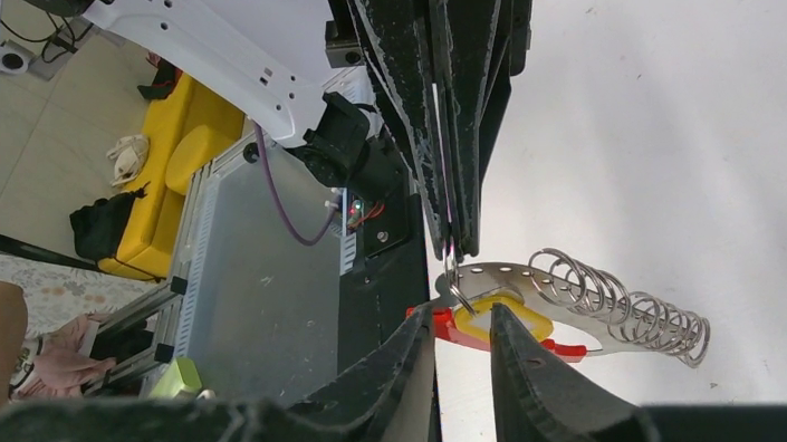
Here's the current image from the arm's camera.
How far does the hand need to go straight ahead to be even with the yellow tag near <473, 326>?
0.8 cm
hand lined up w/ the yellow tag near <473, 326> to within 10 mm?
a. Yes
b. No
b
